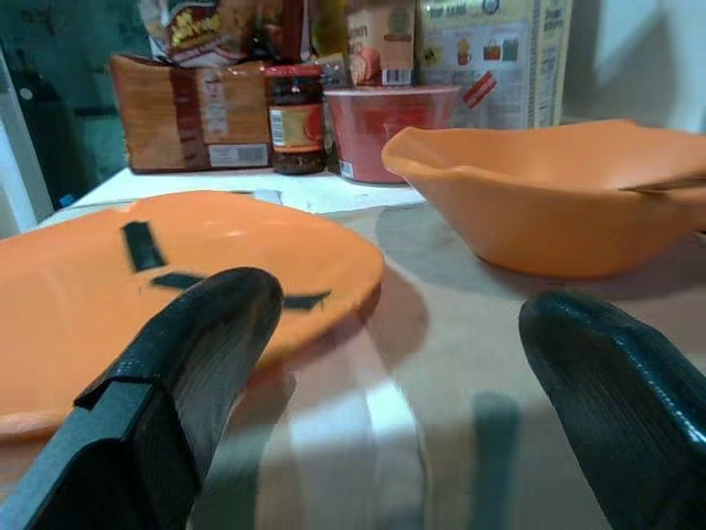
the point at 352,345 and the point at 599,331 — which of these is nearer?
the point at 599,331

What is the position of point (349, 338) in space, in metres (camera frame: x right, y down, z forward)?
(-0.003, 0.029, 0.174)

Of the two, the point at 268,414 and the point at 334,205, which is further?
the point at 334,205

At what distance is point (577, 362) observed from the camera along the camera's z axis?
8.0cm

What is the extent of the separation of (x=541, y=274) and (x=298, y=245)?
0.408 ft

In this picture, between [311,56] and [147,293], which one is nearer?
[147,293]

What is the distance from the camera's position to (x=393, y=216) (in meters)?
0.316

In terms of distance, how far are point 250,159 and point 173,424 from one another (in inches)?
18.38

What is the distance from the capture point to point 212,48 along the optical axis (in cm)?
46.1

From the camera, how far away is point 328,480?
0.128 meters

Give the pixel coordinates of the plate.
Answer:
(166, 277)

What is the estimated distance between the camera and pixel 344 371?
15.5 centimetres

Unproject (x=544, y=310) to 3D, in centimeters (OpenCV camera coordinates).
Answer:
(3.8, 0.9, 9.1)

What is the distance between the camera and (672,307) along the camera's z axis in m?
0.186

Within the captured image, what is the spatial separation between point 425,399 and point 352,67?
37.3 centimetres

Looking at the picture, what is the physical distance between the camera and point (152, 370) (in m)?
0.064

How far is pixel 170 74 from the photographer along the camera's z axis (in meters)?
0.459

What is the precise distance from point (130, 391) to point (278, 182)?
39.7 centimetres
